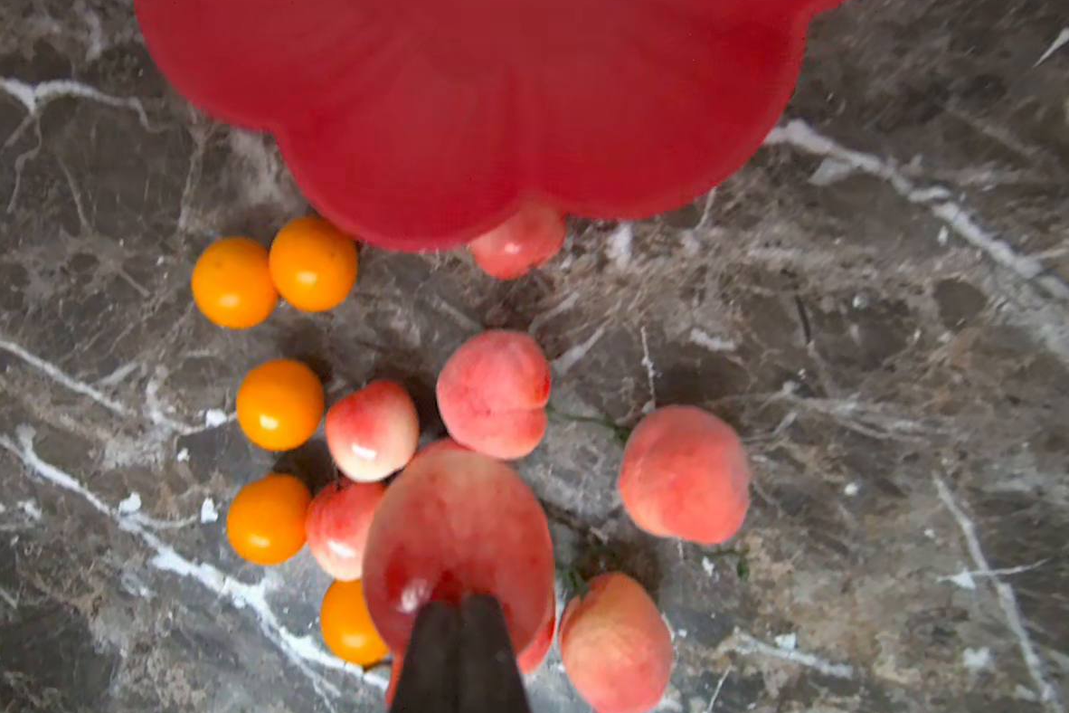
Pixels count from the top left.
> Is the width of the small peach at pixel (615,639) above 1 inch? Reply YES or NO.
YES
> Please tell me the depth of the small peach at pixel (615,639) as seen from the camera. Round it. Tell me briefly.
From the lens, the small peach at pixel (615,639) is about 0.20 metres away.
